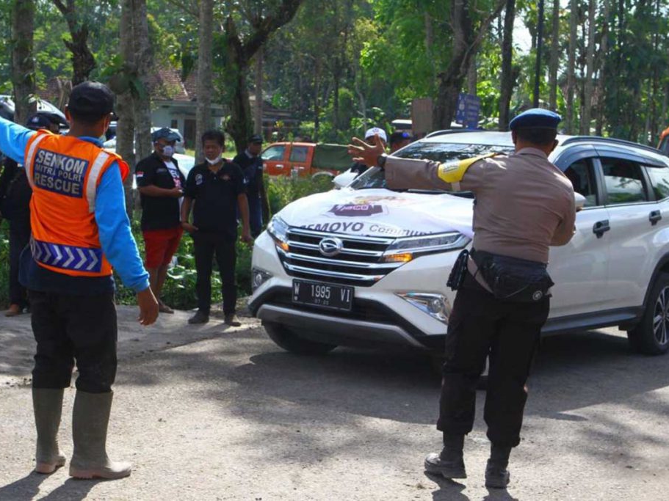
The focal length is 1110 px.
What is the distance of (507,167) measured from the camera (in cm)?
548

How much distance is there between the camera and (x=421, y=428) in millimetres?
6738

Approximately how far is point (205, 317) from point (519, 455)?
450 cm

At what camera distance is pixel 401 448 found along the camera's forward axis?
6.24 meters

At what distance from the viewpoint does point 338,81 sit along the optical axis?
53.2 m

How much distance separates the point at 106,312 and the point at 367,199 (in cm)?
320

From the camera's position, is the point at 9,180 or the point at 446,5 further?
the point at 446,5

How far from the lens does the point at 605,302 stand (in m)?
8.77

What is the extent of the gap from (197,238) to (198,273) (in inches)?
13.6

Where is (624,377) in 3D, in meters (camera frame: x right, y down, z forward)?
(2.31, 1.01, 8.84)

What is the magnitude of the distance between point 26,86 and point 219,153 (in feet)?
17.3

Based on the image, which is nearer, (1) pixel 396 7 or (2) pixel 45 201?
(2) pixel 45 201

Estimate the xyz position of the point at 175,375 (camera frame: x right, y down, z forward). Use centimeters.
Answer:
(-112, 89, 783)

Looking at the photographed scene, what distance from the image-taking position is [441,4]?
25.7m

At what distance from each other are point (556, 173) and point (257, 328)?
499 centimetres

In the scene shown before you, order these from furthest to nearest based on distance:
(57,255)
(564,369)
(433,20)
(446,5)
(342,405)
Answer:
(433,20) → (446,5) → (564,369) → (342,405) → (57,255)

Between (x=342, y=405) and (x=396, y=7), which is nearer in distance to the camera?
(x=342, y=405)

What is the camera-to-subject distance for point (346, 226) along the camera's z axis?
769 cm

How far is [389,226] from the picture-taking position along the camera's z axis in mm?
7566

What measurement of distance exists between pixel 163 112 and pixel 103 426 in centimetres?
6966

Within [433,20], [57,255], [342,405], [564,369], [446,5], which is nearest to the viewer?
[57,255]

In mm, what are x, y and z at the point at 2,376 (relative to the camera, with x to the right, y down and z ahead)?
(-2257, 859, 7549)

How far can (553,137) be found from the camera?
5573mm
